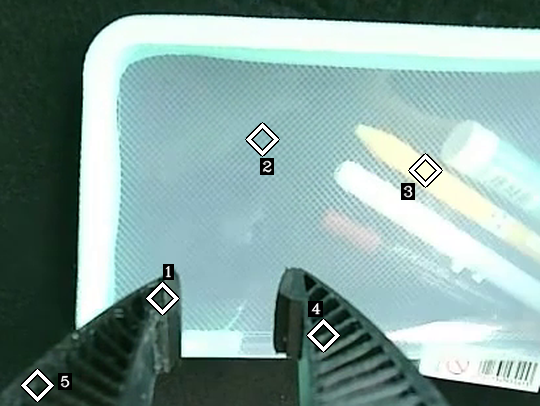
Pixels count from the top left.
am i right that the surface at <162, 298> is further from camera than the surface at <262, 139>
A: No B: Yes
A: No

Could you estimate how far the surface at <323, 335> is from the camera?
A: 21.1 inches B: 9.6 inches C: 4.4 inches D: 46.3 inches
C: 4.4 inches

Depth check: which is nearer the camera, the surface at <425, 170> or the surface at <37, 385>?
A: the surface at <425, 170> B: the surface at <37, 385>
B: the surface at <37, 385>

